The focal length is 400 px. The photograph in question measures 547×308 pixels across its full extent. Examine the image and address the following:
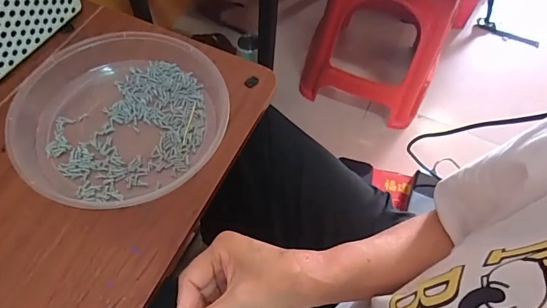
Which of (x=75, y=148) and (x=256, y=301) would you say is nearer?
(x=256, y=301)

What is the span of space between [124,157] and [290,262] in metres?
0.239

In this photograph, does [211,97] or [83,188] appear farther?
[211,97]

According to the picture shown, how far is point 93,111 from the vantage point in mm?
477

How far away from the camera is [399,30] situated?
131.2cm

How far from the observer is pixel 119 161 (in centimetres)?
43.8

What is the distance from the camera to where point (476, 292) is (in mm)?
233

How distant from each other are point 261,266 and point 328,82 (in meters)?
0.876

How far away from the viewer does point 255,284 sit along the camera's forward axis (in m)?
0.290

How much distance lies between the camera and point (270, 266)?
11.81 inches

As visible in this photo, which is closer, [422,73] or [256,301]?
[256,301]

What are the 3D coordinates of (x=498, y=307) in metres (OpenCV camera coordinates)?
(0.122, 0.083, 0.215)

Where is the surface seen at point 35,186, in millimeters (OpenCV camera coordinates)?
(-238, 33, 389)

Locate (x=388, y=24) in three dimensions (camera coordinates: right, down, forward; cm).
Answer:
(37.0, -41.9, 130.4)

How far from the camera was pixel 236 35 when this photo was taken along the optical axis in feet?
4.179

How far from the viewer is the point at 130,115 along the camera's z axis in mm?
471

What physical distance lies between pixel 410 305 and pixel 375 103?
3.019 feet

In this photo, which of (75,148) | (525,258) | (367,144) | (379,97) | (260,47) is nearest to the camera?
(525,258)

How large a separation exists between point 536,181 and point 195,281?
244 mm

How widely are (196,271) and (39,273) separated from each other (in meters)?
0.184

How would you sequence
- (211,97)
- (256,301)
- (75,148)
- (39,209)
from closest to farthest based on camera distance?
(256,301) → (39,209) → (75,148) → (211,97)

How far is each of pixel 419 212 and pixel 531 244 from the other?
1.781 ft

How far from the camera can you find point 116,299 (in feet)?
1.218
